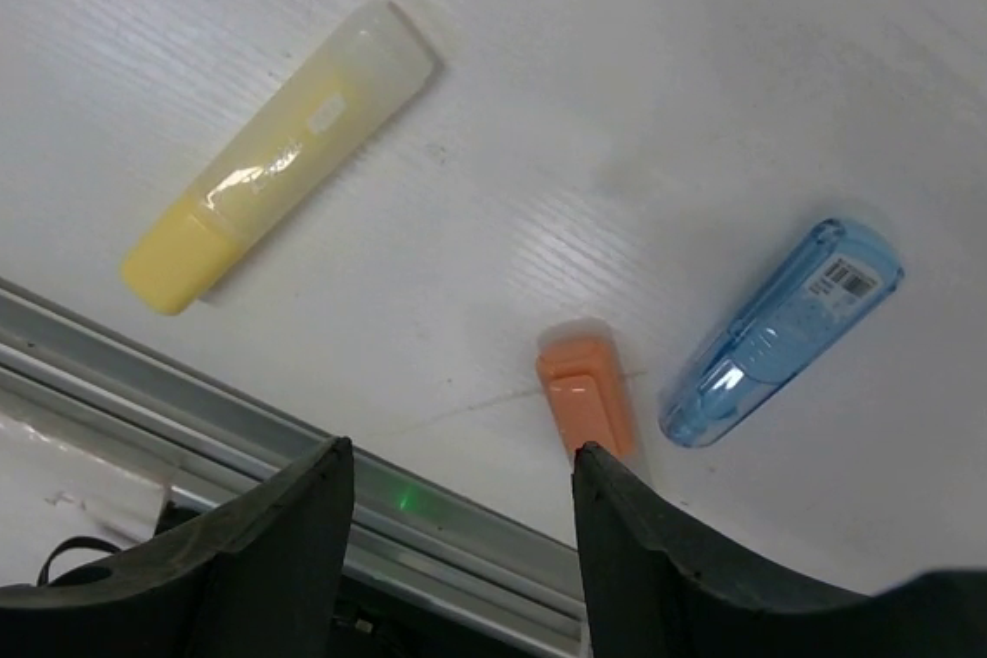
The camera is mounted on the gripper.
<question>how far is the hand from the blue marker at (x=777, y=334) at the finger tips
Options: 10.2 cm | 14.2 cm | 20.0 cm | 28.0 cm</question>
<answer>10.2 cm</answer>
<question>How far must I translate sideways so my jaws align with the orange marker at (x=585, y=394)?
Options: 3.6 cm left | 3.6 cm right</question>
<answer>3.6 cm right</answer>
